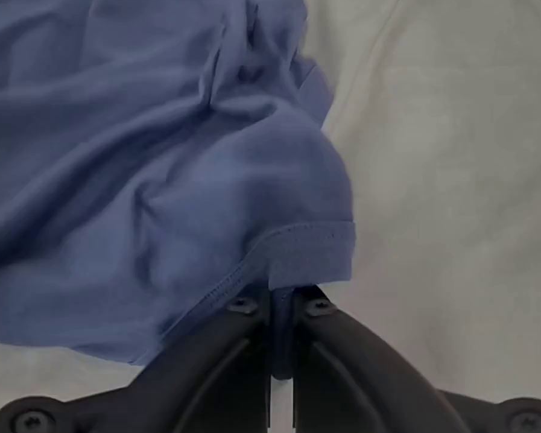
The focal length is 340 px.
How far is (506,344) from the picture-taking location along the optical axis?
12.3 centimetres

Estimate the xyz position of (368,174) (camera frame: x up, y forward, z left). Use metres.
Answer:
(0.019, 0.156, -0.046)

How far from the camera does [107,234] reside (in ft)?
0.419

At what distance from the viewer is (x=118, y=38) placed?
173mm

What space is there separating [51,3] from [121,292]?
0.220m

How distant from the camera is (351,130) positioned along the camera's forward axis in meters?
0.166

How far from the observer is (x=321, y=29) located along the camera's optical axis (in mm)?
200

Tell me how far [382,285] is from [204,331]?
7.8 centimetres

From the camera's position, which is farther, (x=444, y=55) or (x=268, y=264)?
(x=444, y=55)

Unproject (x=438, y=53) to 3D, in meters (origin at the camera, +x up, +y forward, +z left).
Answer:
(0.105, 0.194, -0.115)

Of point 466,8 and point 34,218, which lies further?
point 466,8

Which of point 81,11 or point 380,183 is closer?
point 380,183

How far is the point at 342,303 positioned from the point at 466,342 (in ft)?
0.187

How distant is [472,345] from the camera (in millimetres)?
124

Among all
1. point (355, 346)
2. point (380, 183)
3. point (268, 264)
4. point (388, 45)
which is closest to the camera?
point (355, 346)

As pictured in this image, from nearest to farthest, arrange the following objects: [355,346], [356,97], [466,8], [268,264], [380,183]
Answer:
[355,346]
[268,264]
[380,183]
[356,97]
[466,8]

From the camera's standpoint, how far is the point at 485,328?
12.7 centimetres

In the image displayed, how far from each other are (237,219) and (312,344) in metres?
0.055

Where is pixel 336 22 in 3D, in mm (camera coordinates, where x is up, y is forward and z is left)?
(130, 203, -45)

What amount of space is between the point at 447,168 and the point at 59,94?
210 mm

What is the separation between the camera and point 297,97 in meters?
0.169

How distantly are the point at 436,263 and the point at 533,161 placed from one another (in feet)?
0.322

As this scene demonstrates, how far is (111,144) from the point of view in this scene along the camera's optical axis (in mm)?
143
